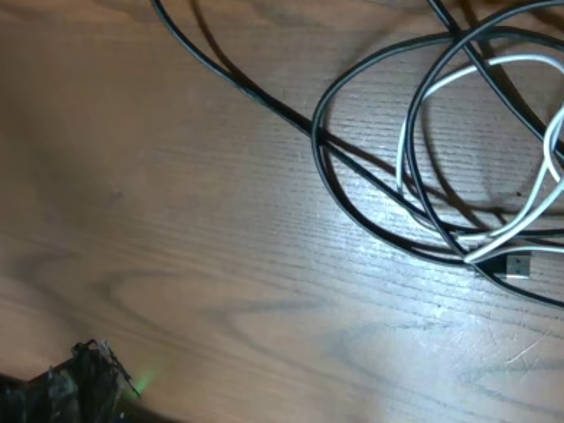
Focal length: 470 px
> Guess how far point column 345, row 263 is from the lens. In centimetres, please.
30.5 centimetres
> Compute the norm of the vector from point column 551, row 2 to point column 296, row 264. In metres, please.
0.212 metres
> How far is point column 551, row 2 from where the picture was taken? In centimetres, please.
18.6 centimetres
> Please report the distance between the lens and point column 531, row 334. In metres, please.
0.274 metres
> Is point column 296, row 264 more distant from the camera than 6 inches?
Yep
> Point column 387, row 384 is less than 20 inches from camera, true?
Yep
